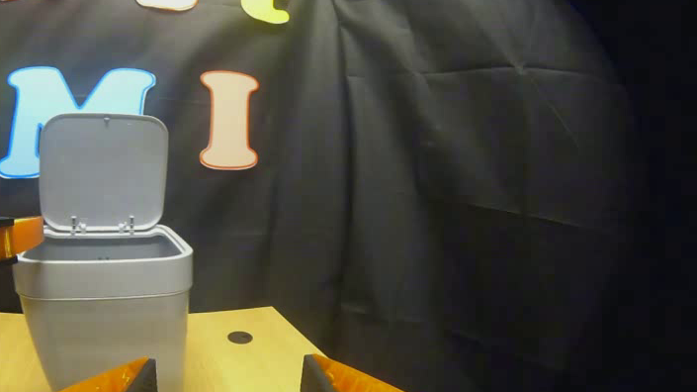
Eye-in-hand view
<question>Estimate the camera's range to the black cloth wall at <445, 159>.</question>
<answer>Somewhere near 32.2 inches.</answer>
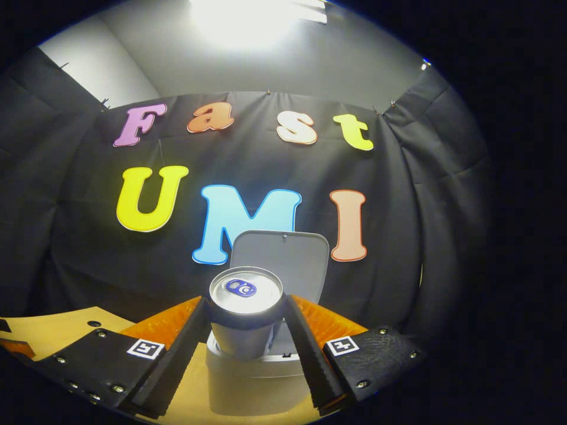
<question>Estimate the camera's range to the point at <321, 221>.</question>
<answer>Somewhere near 25.1 inches.</answer>
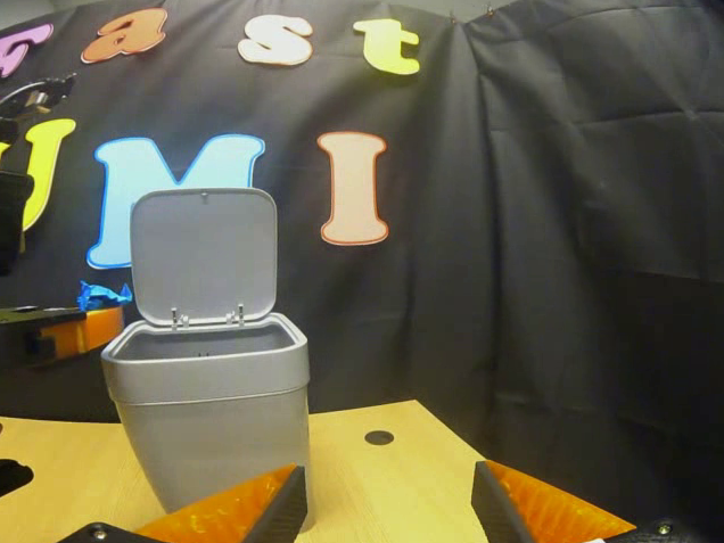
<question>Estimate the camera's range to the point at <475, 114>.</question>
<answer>Somewhere near 35.0 inches.</answer>
